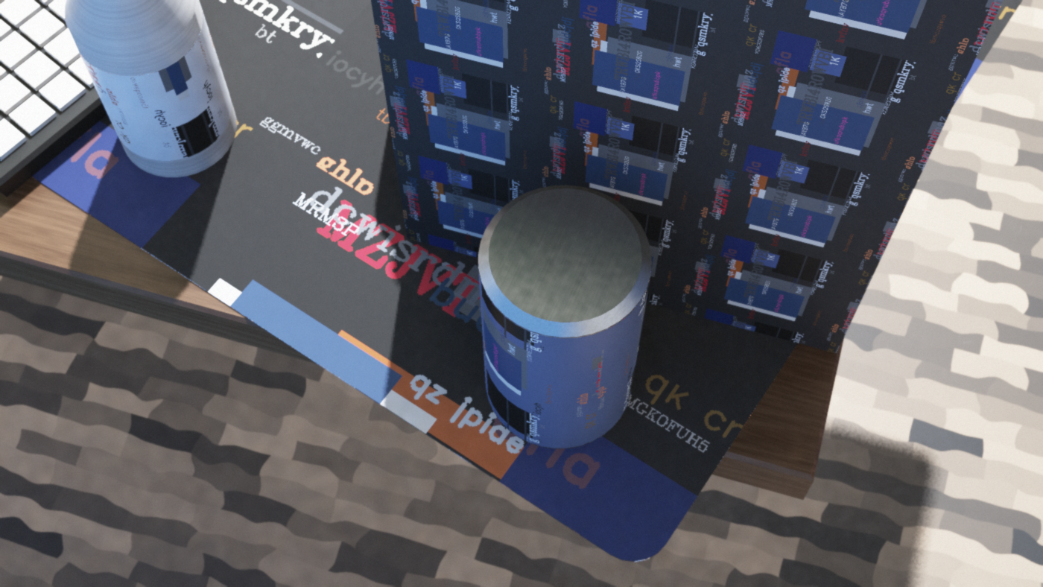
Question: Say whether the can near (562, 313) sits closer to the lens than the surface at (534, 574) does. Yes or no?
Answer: Yes.

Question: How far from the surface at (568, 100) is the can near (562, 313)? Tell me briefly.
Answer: Straight line: 8.2 centimetres.

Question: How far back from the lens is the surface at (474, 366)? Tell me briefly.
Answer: 63.5 centimetres or so.

